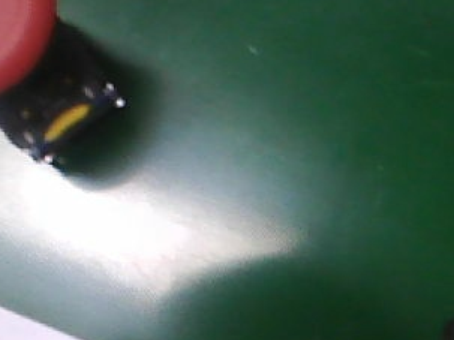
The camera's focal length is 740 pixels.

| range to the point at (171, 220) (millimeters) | 210 |
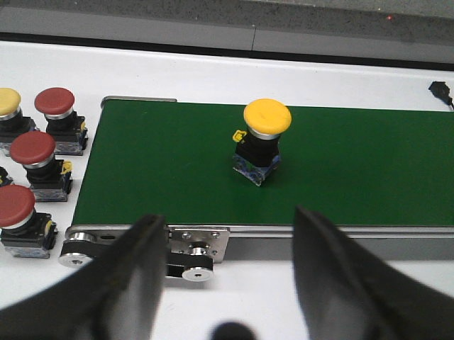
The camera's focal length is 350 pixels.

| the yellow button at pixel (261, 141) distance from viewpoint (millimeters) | 277 |
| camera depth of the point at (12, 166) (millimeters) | 389 |
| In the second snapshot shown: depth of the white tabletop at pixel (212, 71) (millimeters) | 530 |
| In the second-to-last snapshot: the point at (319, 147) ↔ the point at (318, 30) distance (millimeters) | 34 |
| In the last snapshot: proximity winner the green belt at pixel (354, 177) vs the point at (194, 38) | green belt at pixel (354, 177) |
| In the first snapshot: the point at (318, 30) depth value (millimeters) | 216 |
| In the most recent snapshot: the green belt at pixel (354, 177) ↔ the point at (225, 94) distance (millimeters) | 232 |
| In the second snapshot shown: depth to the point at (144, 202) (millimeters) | 298 |
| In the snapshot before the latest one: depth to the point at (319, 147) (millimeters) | 212 |
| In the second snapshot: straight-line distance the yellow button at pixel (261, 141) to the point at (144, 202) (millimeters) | 113 |
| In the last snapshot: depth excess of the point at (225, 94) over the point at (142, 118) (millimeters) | 139 |
